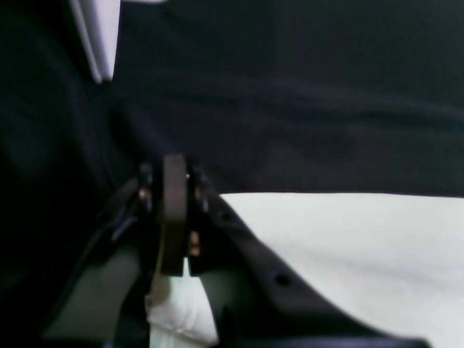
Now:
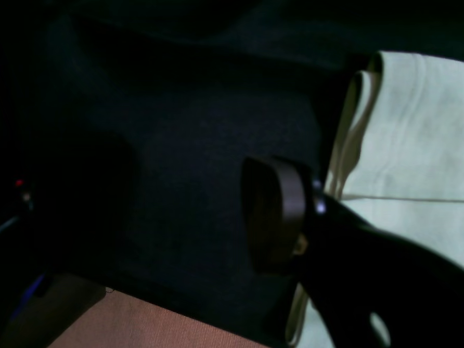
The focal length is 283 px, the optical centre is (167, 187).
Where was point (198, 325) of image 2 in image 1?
out of view
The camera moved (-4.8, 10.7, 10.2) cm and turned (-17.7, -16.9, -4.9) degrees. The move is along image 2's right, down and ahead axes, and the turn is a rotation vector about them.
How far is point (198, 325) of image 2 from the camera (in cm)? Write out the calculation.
In image 1: out of view, so can't triangulate
Depth ≈ 101.5 cm
